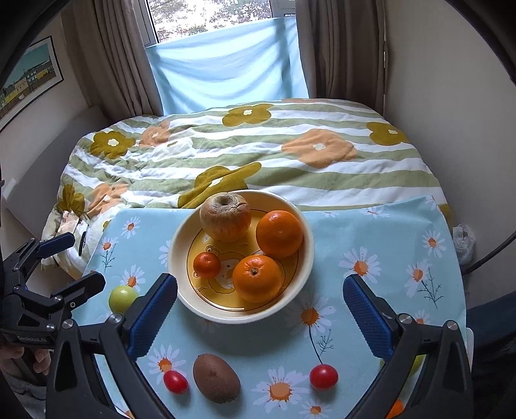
If the green apple at 123,298 were pushed toward the right edge of the photo, would it get horizontally farther from the small mandarin at 206,265? No.
If the image is covered over from the bottom upward, is the wrinkled apple at 225,221 hidden before the brown kiwi? No.
To slide the wrinkled apple at 225,221 away from the green apple at 123,298, which way should I push it, left or right, from the camera's view? Right.
To touch the brown kiwi, would the camera have to travel farther than the small mandarin at 206,265 is from it? No.
